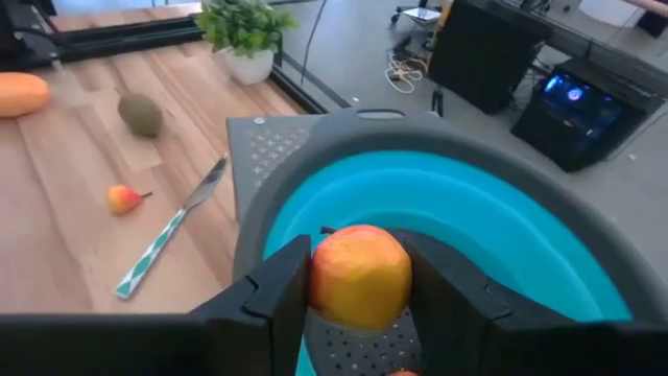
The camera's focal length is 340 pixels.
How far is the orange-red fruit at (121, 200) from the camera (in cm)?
40.1
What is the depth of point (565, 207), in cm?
19.1
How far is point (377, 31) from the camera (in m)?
3.003
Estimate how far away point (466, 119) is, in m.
2.247
